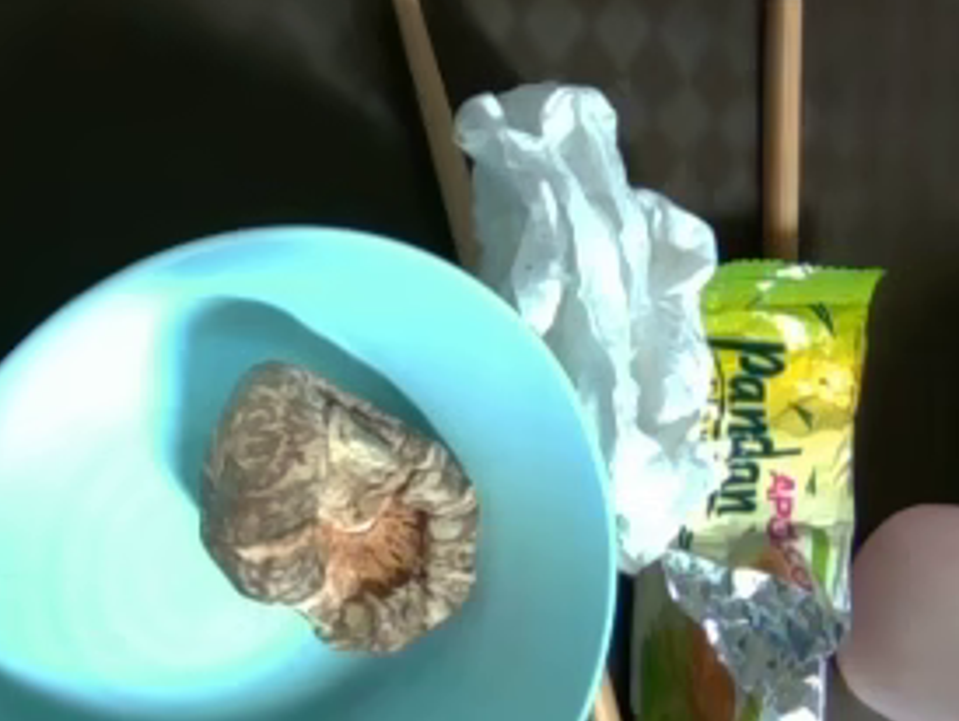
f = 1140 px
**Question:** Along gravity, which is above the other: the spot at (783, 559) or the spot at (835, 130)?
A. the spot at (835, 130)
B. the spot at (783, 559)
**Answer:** B. the spot at (783, 559)

